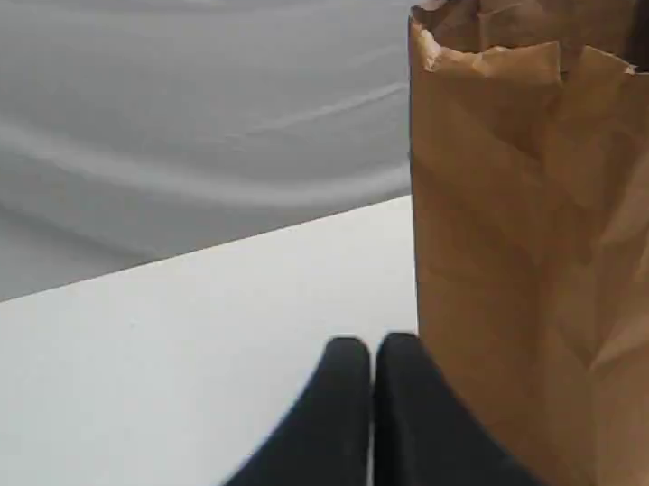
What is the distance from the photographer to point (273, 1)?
970 mm

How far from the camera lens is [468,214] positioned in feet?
1.284

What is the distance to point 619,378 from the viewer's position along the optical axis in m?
0.352

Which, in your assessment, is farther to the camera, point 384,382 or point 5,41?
point 5,41

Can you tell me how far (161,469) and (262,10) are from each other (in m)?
0.610

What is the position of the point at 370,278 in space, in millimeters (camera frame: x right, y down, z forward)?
(39, 30, 685)

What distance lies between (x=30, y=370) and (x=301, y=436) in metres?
0.603

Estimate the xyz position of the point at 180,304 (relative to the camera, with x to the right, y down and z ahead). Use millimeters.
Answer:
(-120, 51, 694)

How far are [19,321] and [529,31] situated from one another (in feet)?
1.611

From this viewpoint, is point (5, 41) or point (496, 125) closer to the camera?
point (496, 125)

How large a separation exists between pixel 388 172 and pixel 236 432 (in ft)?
2.067

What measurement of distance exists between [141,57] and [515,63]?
0.650 metres

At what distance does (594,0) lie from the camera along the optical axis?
460 millimetres

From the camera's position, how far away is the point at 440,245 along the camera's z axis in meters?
0.413

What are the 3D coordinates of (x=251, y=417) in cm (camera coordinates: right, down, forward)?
(-4.9, 11.6, 55.5)

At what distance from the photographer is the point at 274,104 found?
101.1 cm

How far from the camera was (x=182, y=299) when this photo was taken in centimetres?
69.9

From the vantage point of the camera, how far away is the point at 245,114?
0.996m

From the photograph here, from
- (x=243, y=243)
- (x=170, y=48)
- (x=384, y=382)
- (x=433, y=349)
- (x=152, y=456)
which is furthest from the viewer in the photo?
(x=170, y=48)

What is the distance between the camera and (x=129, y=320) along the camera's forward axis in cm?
68.3

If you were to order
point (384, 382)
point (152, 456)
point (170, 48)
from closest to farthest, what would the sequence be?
point (384, 382), point (152, 456), point (170, 48)

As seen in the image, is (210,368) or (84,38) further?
(84,38)
